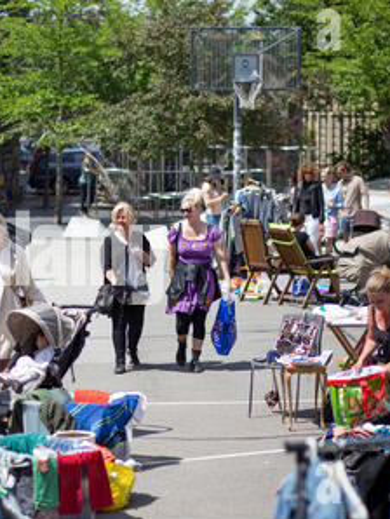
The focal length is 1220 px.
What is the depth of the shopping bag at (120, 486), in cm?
829.7
